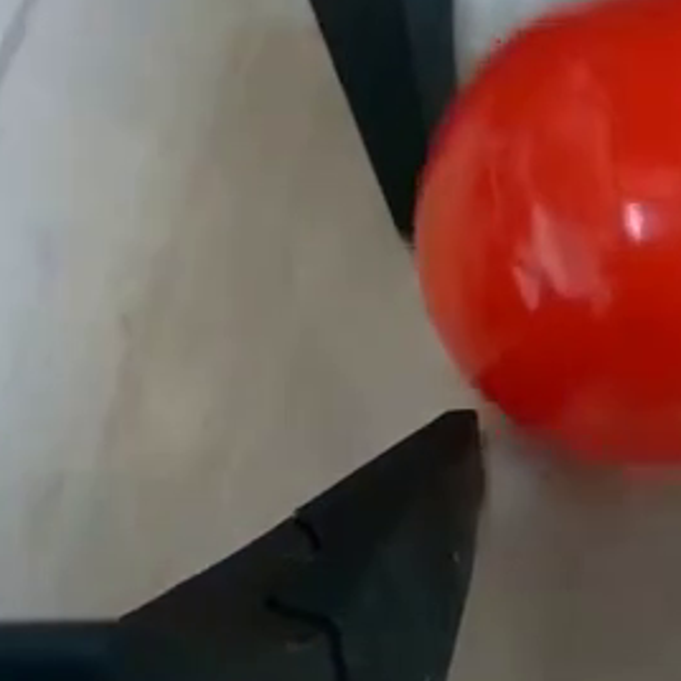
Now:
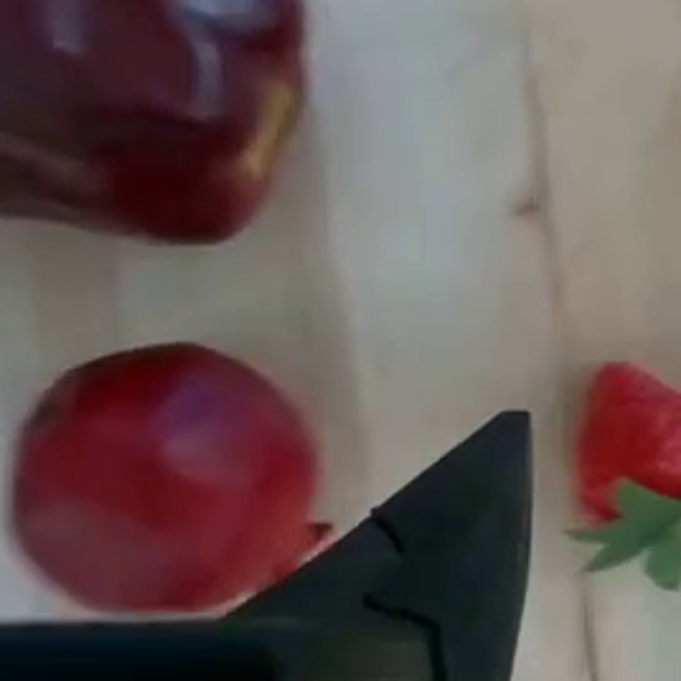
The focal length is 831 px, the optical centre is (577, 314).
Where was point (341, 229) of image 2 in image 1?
out of view
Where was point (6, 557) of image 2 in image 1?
out of view
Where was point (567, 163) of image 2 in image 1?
out of view
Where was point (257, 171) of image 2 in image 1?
out of view
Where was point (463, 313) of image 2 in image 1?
out of view
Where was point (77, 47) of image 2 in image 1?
out of view
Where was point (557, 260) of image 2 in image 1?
out of view
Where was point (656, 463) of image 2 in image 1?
out of view
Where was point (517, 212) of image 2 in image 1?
out of view
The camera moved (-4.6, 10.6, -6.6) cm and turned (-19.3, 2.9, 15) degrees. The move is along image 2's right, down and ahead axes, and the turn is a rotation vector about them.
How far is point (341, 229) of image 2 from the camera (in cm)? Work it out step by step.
In image 1: out of view, so can't triangulate
Estimated depth ~ 17.2 cm
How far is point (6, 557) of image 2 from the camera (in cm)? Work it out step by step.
In image 1: out of view, so can't triangulate
Estimated depth ~ 16.8 cm
